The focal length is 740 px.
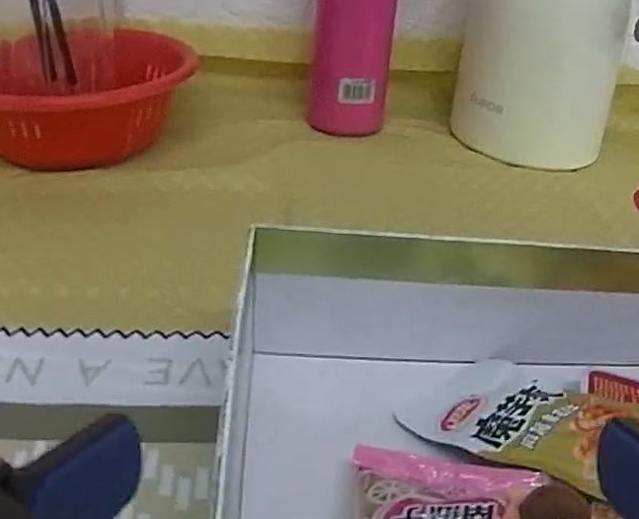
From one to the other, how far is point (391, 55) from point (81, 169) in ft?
0.960

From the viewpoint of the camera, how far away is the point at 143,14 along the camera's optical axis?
23.61 inches

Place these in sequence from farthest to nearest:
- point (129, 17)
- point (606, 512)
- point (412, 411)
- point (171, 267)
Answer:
point (129, 17) > point (171, 267) > point (412, 411) > point (606, 512)

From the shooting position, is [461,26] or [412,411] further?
[461,26]

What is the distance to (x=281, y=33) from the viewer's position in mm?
615

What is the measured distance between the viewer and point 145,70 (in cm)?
56.0

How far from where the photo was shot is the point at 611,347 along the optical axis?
341mm

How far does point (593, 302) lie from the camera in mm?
327

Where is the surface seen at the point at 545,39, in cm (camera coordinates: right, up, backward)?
(17.0, 16.7, -52.2)

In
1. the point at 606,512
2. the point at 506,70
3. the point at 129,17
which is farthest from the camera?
the point at 129,17

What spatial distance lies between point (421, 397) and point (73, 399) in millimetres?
154

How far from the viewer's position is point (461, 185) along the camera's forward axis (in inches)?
21.02

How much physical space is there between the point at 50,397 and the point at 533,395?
0.211m

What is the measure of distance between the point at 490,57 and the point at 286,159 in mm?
180

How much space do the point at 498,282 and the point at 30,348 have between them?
22.1cm

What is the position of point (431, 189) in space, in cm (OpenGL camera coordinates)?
(7.9, 5.0, -52.0)

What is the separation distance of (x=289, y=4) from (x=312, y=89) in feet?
0.285

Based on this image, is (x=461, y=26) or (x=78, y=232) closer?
(x=78, y=232)

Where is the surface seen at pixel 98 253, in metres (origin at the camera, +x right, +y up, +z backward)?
(-0.126, 0.003, -0.407)

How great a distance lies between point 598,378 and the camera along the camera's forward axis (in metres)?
0.316

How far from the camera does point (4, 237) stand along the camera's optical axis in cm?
41.2

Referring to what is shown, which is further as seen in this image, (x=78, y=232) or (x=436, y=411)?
(x=78, y=232)

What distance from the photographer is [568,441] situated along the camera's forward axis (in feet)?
0.869
